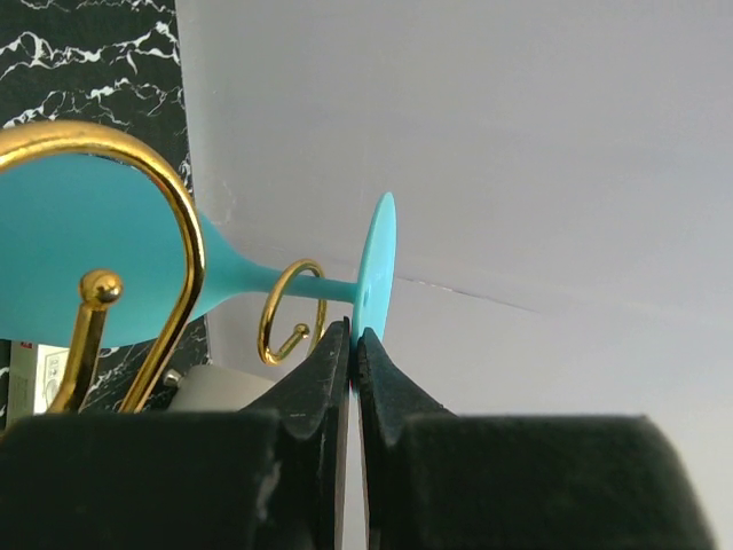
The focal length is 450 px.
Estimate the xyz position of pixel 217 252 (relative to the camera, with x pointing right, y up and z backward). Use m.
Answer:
(-0.052, 0.009, -0.164)

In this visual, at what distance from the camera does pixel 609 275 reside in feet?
1.790

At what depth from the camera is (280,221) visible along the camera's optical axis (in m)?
0.642

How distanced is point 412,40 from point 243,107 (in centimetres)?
23.0

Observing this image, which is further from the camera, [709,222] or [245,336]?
[245,336]

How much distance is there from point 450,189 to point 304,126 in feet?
0.660

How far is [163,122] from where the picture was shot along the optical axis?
1.763 ft

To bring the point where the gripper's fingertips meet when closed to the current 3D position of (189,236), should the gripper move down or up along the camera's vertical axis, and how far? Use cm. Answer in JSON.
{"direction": "up", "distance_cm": 2.7}

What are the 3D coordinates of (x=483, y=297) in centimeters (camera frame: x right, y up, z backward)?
(17.0, -2.6, -60.9)

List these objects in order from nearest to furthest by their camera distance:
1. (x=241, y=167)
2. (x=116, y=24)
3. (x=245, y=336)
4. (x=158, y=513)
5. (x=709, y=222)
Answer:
1. (x=158, y=513)
2. (x=116, y=24)
3. (x=709, y=222)
4. (x=241, y=167)
5. (x=245, y=336)

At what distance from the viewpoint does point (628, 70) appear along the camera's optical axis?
0.446 m

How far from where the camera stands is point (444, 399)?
0.706 metres

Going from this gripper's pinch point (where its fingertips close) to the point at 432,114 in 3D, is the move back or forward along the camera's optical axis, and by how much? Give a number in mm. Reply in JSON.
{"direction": "forward", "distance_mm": 370}

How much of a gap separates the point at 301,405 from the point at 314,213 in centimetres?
55.4

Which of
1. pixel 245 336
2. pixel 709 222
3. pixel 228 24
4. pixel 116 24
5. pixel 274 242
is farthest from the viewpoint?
pixel 245 336

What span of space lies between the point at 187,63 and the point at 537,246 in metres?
0.491

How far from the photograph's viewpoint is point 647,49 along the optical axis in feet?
1.423

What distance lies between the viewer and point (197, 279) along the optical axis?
94mm

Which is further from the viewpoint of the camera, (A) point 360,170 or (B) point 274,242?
(B) point 274,242

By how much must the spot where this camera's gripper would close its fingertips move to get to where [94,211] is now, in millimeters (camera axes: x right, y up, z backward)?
(-89, 42, -4)

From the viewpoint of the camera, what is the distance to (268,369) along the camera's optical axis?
2.546 ft

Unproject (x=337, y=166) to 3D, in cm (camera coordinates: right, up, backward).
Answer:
(-2.7, 14.4, -58.1)

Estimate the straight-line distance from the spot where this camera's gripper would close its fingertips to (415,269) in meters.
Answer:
0.477

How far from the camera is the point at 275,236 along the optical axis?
0.656m

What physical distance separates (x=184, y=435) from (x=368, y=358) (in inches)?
3.15

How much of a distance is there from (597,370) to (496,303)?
6.59 inches

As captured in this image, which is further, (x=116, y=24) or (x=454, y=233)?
(x=454, y=233)
